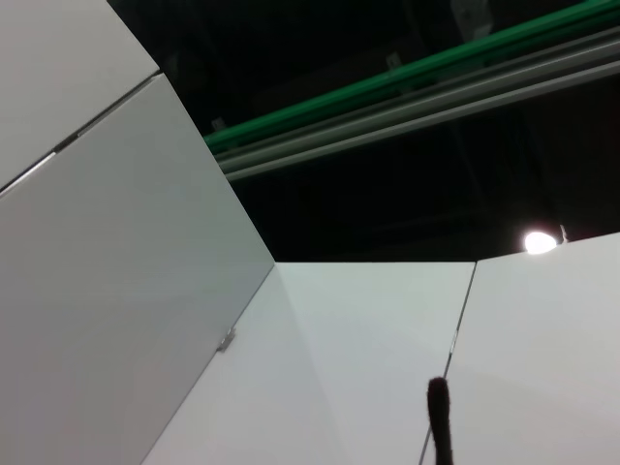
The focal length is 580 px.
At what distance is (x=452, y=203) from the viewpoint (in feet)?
8.627

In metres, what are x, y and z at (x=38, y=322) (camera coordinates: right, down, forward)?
(-0.344, 0.109, 0.733)

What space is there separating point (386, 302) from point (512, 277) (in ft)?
0.637

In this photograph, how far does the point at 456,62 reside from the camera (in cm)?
201.6

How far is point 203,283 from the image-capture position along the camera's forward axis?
0.960 metres

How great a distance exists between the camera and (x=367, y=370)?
32.59 inches

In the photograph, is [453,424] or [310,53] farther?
[310,53]

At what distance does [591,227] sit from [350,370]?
189.7 centimetres

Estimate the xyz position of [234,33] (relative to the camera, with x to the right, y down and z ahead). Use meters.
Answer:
(-0.367, -0.910, 2.670)

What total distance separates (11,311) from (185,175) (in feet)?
1.113

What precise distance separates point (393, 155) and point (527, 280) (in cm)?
180.2

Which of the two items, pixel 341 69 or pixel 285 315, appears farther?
pixel 341 69

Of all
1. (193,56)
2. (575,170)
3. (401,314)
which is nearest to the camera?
(401,314)

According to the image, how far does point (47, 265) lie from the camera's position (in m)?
0.749

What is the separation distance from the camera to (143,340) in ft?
2.809

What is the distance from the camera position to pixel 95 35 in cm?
83.7

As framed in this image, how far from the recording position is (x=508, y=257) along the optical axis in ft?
3.007

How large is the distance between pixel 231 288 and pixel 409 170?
174.6 cm

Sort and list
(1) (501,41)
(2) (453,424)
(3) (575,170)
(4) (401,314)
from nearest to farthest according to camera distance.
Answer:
(2) (453,424) → (4) (401,314) → (1) (501,41) → (3) (575,170)

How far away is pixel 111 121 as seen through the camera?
2.762ft

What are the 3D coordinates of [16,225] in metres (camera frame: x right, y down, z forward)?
(-0.364, -0.011, 0.722)

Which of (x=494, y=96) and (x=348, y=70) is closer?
(x=494, y=96)

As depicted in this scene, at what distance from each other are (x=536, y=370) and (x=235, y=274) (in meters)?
0.516
